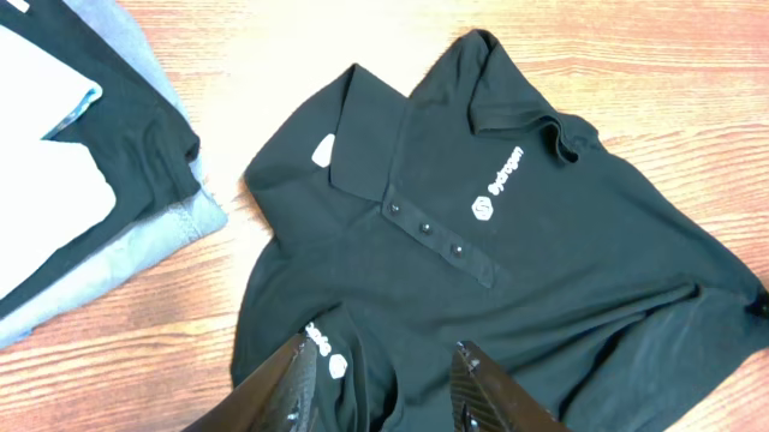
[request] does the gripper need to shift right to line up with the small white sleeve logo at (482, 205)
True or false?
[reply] true
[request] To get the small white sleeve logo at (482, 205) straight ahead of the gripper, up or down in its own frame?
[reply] down
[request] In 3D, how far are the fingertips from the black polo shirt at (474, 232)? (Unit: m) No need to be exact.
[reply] 0.31 metres
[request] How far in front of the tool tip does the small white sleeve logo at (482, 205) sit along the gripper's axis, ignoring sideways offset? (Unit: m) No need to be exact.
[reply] 0.29 metres
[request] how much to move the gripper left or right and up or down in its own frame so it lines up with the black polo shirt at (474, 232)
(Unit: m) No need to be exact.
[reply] 0.09 metres to the right, 0.11 metres down
